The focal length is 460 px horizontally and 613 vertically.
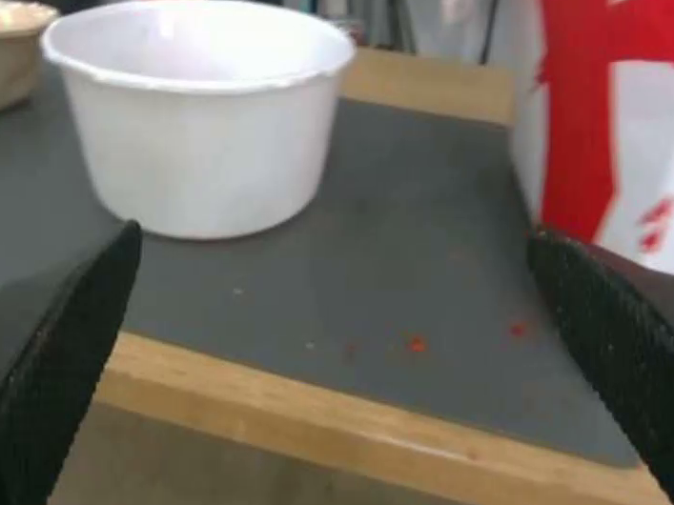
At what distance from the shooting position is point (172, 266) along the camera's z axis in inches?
11.73

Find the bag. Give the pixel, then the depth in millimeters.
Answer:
(627,37), 231 millimeters

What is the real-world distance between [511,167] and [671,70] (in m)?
0.272

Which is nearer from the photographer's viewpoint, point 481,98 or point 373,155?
point 373,155

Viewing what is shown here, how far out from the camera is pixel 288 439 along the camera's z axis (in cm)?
23.3

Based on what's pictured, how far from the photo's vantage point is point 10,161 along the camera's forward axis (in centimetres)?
37.2

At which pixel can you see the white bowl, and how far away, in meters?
(204, 113), 0.272 meters

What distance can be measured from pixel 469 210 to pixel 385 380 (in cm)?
19.4

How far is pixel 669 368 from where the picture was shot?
0.084 m

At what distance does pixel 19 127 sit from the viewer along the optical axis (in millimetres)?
421

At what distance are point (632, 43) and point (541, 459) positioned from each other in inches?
6.06

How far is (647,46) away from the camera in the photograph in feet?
0.735

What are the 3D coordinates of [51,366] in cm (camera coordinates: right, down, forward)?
(-4.9, 1.5, 7.6)

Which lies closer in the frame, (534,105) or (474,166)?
(534,105)

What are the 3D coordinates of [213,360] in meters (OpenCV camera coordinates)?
(-0.067, 0.044, 0.246)

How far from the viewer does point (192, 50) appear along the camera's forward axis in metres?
0.450

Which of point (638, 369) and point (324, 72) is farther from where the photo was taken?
point (324, 72)

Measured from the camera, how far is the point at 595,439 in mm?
242

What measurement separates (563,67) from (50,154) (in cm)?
40.0
